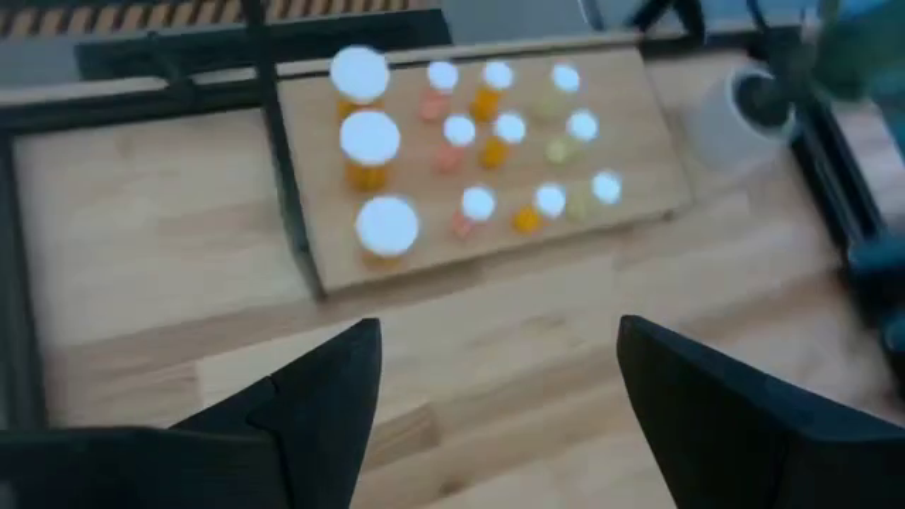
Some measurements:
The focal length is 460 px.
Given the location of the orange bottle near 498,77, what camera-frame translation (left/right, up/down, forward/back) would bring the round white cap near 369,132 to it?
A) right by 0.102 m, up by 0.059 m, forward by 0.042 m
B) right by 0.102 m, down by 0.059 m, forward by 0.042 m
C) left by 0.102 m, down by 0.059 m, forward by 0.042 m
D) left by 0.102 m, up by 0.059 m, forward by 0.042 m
A
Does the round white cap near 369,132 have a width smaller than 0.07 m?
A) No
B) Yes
B
